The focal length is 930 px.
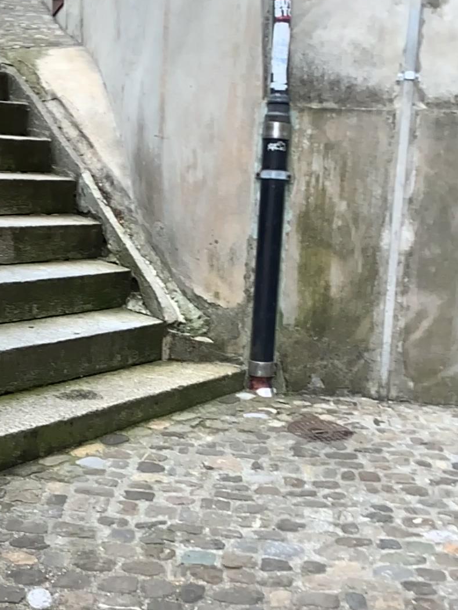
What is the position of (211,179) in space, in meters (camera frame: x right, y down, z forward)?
(-0.08, -0.56, 4.15)

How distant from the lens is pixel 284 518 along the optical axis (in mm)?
2891

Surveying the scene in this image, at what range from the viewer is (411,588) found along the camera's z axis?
8.22ft

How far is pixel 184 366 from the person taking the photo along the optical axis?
13.2 feet

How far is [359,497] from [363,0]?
2182 mm

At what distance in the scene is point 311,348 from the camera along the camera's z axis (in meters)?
4.12

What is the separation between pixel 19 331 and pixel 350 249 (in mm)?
1466

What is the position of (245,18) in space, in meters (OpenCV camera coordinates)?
(0.07, -1.24, 4.05)

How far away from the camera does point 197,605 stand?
2.37m

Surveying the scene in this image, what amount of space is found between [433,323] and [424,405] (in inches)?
14.4

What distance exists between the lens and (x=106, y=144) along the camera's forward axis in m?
4.92

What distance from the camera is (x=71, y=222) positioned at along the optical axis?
455 cm

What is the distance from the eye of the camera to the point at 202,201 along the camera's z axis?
4.19m

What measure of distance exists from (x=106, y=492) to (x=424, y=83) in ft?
7.42

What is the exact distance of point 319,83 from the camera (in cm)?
408

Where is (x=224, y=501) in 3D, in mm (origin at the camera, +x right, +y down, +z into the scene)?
(-16, 639, 2987)
